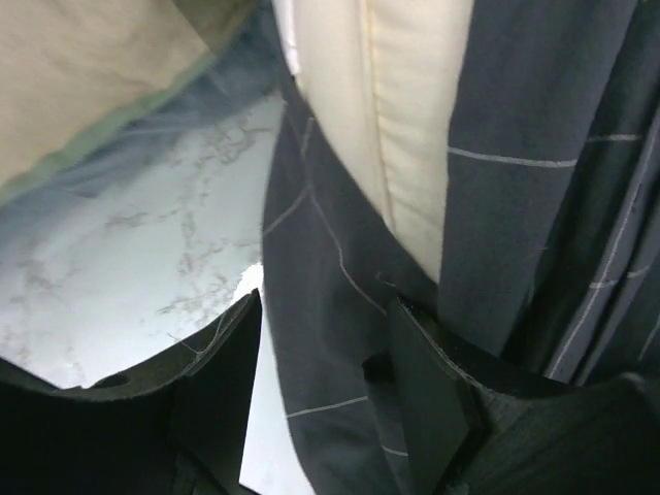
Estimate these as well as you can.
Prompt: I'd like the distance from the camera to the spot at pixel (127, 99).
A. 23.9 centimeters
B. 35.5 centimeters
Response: A

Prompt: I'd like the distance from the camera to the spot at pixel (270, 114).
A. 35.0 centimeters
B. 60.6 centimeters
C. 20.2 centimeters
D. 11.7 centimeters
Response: A

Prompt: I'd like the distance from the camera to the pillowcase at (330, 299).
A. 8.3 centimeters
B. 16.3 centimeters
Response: B

